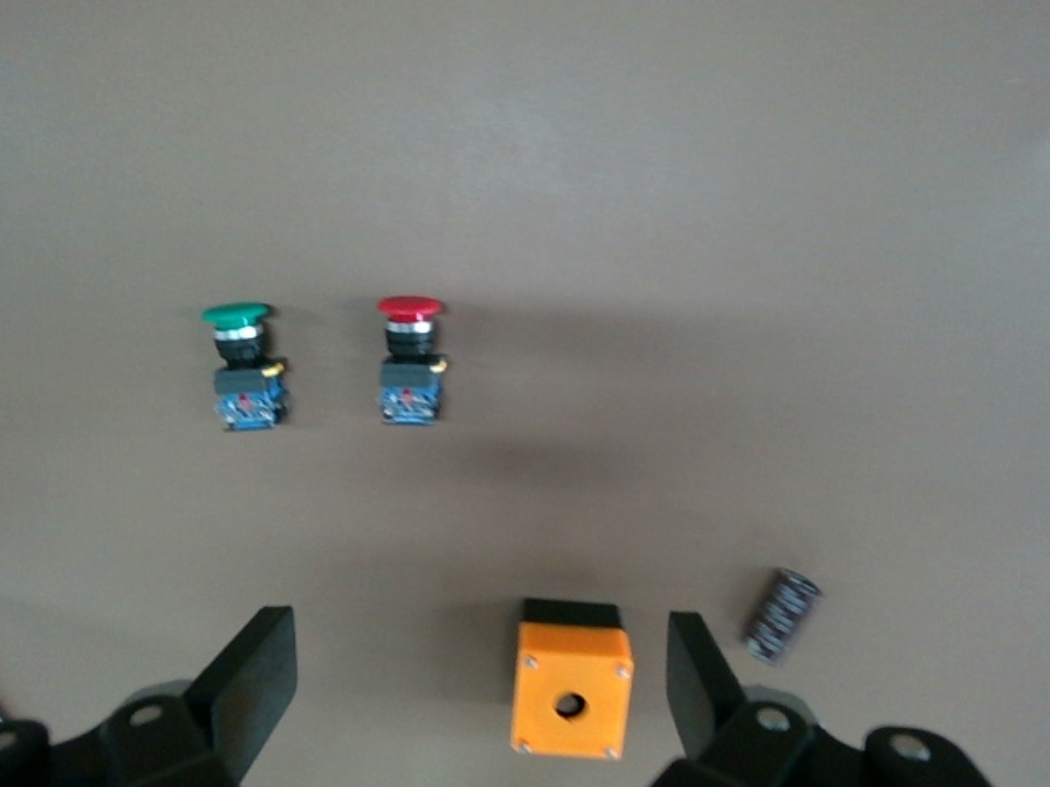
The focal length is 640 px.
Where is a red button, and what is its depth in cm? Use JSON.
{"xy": [412, 353], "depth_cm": 39.2}
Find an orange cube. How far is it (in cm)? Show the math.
Pixel: (571, 676)
Opposite edges: (515, 675), (631, 683)
Apparent size = √((631 - 515)² + (683 - 675)²) = 116 px
True size ≈ 7.5 cm
Depth = focal length × true size / apparent size = 640 × 7.5 / 116 = 41.4 cm
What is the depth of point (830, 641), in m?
0.47
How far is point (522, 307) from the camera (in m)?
0.41
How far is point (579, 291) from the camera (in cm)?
40.6
